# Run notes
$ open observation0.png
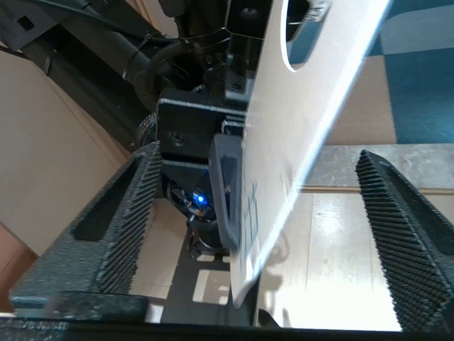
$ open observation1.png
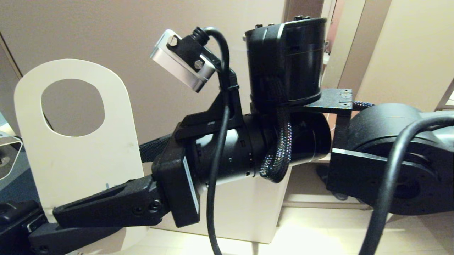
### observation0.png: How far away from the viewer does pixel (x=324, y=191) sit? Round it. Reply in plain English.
Looks like 1.17 metres.

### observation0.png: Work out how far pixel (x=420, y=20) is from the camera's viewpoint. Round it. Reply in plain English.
Depth: 1.69 metres.

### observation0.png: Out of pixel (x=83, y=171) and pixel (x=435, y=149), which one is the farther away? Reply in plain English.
Pixel (x=435, y=149) sits farther back.

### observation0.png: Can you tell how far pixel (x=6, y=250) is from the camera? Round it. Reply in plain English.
0.84 metres, roughly.

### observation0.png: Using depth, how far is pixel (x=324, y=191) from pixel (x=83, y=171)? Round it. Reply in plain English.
Approximately 0.85 metres.

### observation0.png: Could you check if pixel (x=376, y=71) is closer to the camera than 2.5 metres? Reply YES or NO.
YES

